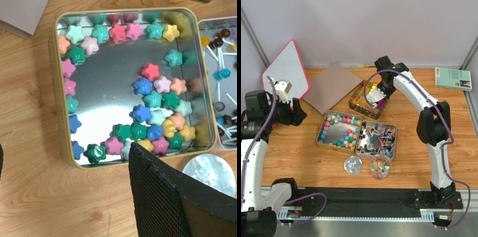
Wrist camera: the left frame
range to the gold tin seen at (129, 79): 16.5 in
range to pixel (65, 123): 13.5 in
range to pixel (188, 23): 16.5 in
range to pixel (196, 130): 17.1 in
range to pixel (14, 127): 14.4 in
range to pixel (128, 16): 15.5 in
